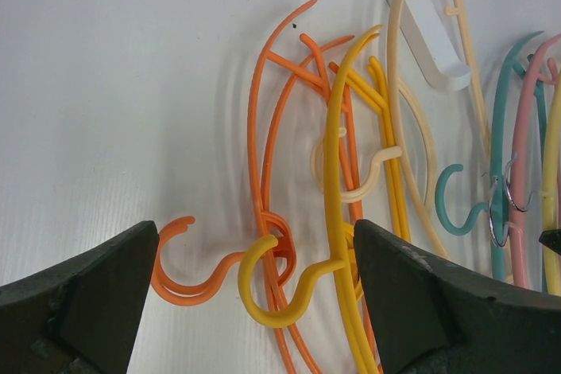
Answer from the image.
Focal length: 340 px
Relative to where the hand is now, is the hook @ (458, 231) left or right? right
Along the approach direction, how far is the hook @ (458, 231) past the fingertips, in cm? 9.7
